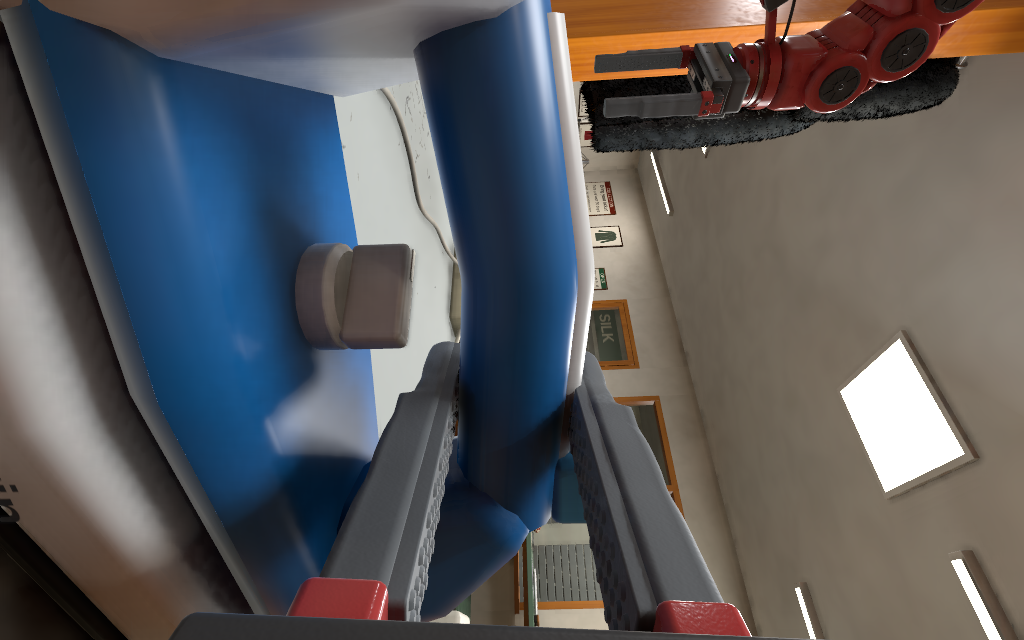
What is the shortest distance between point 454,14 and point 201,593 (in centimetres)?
14.7

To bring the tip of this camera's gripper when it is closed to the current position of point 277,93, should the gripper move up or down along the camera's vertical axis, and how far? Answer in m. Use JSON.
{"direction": "up", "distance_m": 0.072}

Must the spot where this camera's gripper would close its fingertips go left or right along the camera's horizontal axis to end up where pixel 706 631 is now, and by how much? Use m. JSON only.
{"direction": "right", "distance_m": 0.027}

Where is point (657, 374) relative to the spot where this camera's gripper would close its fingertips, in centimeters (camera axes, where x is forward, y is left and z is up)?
(528.3, -165.1, -60.2)

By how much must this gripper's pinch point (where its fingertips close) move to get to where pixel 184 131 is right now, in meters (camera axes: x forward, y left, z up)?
(-0.081, 0.059, 0.051)

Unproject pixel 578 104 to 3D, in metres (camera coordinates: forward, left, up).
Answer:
(6.635, -0.919, 2.977)

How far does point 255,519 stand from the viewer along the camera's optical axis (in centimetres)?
11.4

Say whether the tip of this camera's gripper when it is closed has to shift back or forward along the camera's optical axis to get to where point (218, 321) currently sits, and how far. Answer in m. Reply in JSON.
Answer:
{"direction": "back", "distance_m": 0.072}

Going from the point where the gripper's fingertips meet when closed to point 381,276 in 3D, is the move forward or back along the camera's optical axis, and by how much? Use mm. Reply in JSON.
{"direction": "back", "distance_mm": 35}

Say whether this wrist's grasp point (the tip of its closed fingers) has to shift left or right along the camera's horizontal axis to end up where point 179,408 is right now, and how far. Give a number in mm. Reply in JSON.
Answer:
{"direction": "left", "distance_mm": 66}

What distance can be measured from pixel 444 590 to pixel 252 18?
5.83 inches

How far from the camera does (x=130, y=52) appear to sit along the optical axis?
0.08 metres

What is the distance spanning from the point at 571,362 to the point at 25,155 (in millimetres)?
118

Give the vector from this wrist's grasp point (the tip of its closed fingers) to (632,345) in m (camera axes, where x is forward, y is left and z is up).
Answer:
(5.515, -1.426, -0.285)

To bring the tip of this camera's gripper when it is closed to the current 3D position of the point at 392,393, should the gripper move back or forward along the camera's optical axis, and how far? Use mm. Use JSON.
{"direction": "forward", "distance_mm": 266}

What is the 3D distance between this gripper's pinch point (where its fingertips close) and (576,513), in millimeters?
51

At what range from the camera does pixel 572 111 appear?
0.11 m

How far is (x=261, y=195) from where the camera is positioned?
0.11m

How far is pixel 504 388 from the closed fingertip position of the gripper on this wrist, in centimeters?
4.2

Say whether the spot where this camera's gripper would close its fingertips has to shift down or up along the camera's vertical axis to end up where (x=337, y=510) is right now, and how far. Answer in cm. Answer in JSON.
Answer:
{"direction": "down", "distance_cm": 4.1}
